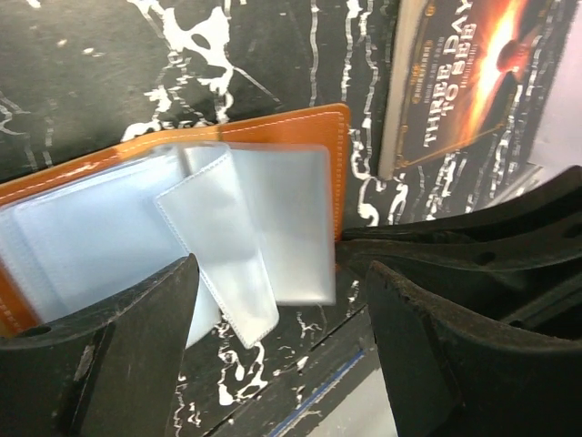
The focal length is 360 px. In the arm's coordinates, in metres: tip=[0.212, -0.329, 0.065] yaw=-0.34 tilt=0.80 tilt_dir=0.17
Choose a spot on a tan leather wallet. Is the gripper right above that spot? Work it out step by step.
Tan leather wallet: pixel (322, 125)
Spot straight below the gripper: (254, 249)
Error right in the picture ≈ 0.040 m
Error up in the picture ≈ 0.048 m
Picture right, in the arm's axes = (cos(yaw), sin(yaw)) = (cos(-0.34), sin(-0.34)) = (0.943, -0.333)
Picture up, in the arm's axes = (-sin(yaw), cos(yaw)) = (0.333, 0.943)
Move = error right · picture right + error up · picture up = 0.040 · (0.943, -0.333) + 0.048 · (0.333, 0.943) = (0.054, 0.032) m
Goal = tip + move = (0.212, -0.329) + (0.054, 0.032) = (0.266, -0.297) m
Length of the move = √(0.054² + 0.032²) = 0.063 m
Lined up (within 0.02 m)? 0.063 ≥ 0.02, so no
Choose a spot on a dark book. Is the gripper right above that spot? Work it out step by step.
Dark book: pixel (471, 84)
Spot straight below the gripper: (254, 249)
Error right in the picture ≈ 0.238 m
Error up in the picture ≈ 0.045 m
Picture right, in the arm's axes = (cos(yaw), sin(yaw)) = (cos(-0.34), sin(-0.34)) = (0.943, -0.333)
Picture up, in the arm's axes = (-sin(yaw), cos(yaw)) = (0.333, 0.943)
Move = error right · picture right + error up · picture up = 0.238 · (0.943, -0.333) + 0.045 · (0.333, 0.943) = (0.239, -0.037) m
Goal = tip + move = (0.212, -0.329) + (0.239, -0.037) = (0.451, -0.366) m
Length of the move = √(0.239² + (-0.037)²) = 0.242 m
Lined up (within 0.02 m)? 0.242 ≥ 0.02, so no
